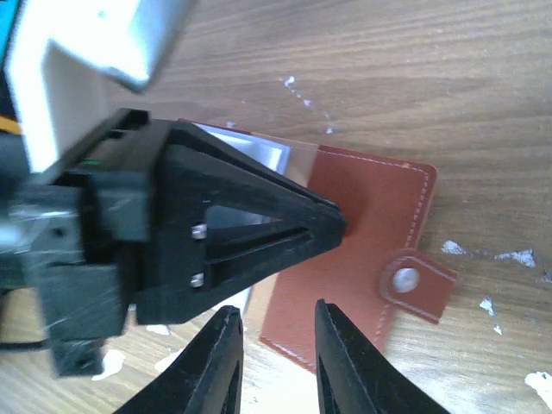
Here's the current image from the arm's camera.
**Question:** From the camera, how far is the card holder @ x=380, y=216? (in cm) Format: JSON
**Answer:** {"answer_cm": 15.1}

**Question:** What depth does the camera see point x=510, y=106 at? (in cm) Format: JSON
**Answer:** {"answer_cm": 13.9}

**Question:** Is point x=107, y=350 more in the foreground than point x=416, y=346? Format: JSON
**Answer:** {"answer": false}

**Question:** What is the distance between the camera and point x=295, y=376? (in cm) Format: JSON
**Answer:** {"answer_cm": 17.0}

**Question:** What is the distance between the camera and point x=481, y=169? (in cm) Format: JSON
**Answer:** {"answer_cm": 14.1}

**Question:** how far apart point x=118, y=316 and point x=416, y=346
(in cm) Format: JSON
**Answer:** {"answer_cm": 12.1}

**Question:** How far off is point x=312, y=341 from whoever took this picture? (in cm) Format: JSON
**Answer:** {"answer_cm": 16.3}

